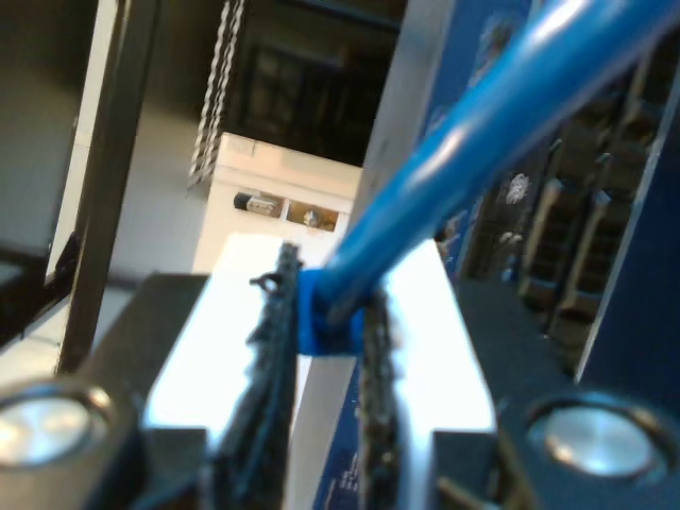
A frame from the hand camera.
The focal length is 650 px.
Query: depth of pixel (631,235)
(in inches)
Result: Depth: 15.0in.
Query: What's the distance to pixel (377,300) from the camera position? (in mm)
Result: Estimated at 86mm.
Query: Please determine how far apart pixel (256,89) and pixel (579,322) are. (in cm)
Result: Straight line: 259.9cm.
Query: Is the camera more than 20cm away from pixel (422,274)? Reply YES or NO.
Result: NO
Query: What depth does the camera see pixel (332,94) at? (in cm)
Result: Roughly 281.4cm from the viewpoint.
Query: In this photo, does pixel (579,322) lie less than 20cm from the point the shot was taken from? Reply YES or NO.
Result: NO
